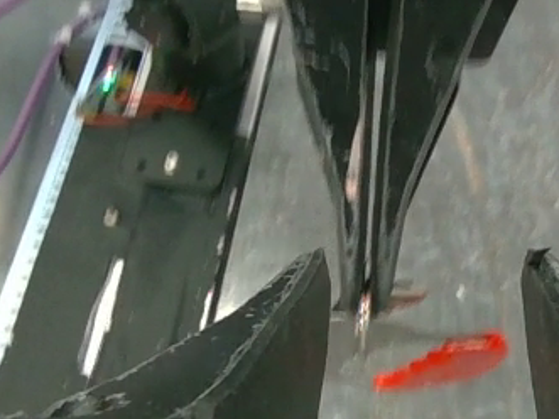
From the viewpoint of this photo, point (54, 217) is 52.1 cm away.
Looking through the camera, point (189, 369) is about 9.1 cm away.
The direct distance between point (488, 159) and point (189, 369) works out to 47.7 cm.
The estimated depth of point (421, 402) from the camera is 46.8 cm.
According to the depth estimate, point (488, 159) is 53.4 cm from the camera.
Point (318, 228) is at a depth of 51.7 cm.
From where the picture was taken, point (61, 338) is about 49.0 cm away.
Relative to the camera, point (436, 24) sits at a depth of 15.5 cm.
